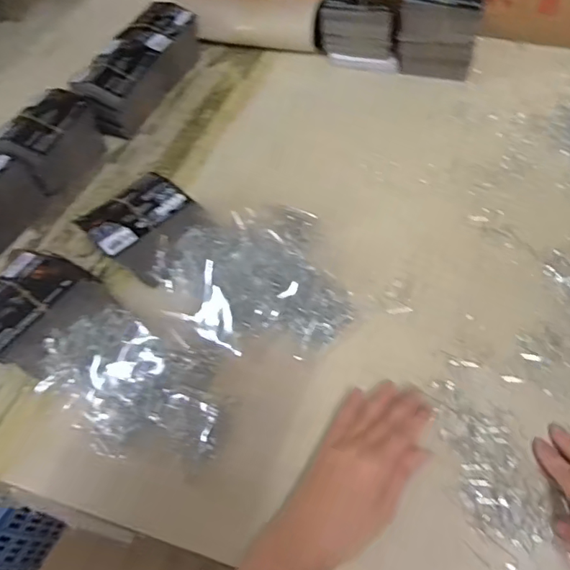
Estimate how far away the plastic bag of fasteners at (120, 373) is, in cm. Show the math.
Opposite edges: (40, 362), (216, 363)
True size ≈ 16.2 cm
Size in the image = √((216 − 40)² + (363 − 362)²) = 176 px
Focal length ≈ 510 px
Distance = focal length × true size ÷ size in the image = 510 × 16.2 ÷ 176 = 46.9 cm
